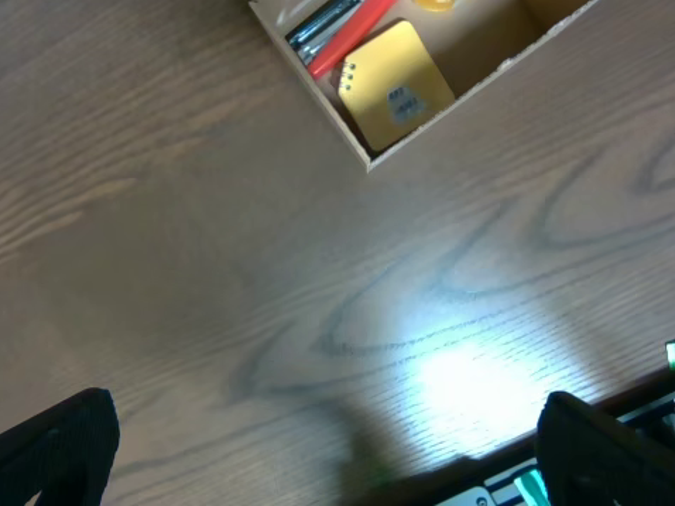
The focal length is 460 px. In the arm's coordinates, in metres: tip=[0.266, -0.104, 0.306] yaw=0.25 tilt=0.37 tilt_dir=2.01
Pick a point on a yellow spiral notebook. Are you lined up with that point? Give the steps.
Yellow spiral notebook: pixel (396, 93)
Going straight down, the gripper lands at: (347, 257)
Gap right in the picture ≈ 0.040 m
Gap up in the picture ≈ 0.140 m
Picture right, in the arm's axes = (cos(yaw), sin(yaw)) = (cos(0.25), sin(0.25)) = (0.969, 0.247)
Picture up, in the arm's axes = (-sin(yaw), cos(yaw)) = (-0.247, 0.969)
Move = gap right · picture right + gap up · picture up = 0.040 · (0.969, 0.247) + 0.140 · (-0.247, 0.969) = (0.004, 0.146) m
New position = tip + move = (0.266, -0.104) + (0.004, 0.146) = (0.270, 0.042) m
Length of the move = √(0.004² + 0.146²) = 0.146 m
Lined up (within 0.02 m)? 0.146 ≥ 0.02, so no
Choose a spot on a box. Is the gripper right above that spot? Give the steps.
Box: pixel (480, 37)
Going straight down, the gripper lands at: (347, 257)
Gap right in the picture ≈ 0.110 m
Gap up in the picture ≈ 0.187 m
Picture right, in the arm's axes = (cos(yaw), sin(yaw)) = (cos(0.25), sin(0.25)) = (0.969, 0.247)
Picture up, in the arm's axes = (-sin(yaw), cos(yaw)) = (-0.247, 0.969)
Move = gap right · picture right + gap up · picture up = 0.110 · (0.969, 0.247) + 0.187 · (-0.247, 0.969) = (0.060, 0.208) m
New position = tip + move = (0.266, -0.104) + (0.060, 0.208) = (0.326, 0.104) m
Length of the move = √(0.060² + 0.208²) = 0.216 m
Lined up (within 0.02 m)? 0.216 ≥ 0.02, so no
